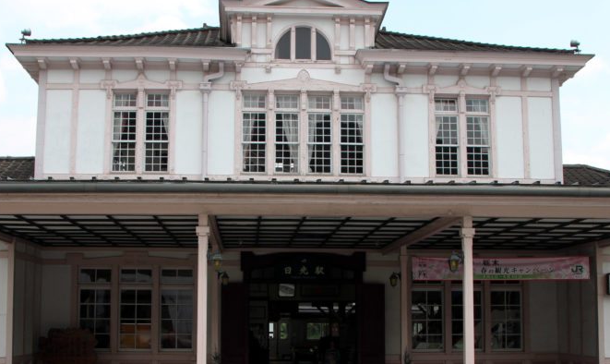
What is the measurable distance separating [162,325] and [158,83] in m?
5.15

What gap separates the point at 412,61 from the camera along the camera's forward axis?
1693 cm

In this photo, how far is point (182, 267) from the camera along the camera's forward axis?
17.5 m

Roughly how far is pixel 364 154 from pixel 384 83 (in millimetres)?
1595

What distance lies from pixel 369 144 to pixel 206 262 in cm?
619

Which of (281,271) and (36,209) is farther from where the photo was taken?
(281,271)

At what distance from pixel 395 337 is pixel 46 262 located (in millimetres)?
7689

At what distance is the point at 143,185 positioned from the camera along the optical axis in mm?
11110

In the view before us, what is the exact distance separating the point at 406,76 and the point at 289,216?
620 centimetres

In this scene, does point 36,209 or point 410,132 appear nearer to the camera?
point 36,209

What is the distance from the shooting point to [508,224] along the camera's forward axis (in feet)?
44.9

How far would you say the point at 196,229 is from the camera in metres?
13.1

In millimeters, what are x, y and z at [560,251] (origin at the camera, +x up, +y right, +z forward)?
(-1505, 5521, 17654)

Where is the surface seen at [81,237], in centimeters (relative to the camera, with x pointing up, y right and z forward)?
(-109, -436, 1587)

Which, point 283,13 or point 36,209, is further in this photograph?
point 283,13

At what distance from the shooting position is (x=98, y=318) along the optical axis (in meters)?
17.5

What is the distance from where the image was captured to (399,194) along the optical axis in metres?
11.4

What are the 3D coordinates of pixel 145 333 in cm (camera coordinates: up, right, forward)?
(-326, -343, 1743)

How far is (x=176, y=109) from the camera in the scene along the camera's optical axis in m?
16.8

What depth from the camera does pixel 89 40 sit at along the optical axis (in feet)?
56.6

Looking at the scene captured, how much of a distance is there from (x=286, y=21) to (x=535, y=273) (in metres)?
7.24
